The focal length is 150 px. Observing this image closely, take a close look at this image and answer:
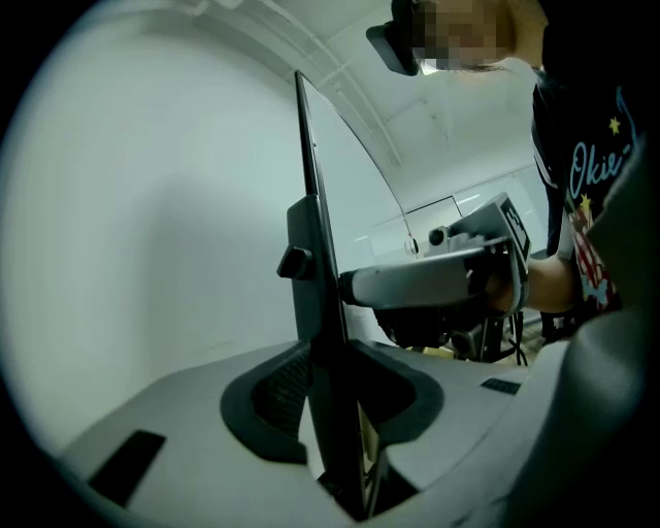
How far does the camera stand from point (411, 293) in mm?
80

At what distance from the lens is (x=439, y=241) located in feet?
0.511

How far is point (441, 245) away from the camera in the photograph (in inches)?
6.03

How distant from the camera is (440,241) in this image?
0.508 ft

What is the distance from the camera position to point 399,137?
199.4 cm

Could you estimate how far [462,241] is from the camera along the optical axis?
0.418 ft
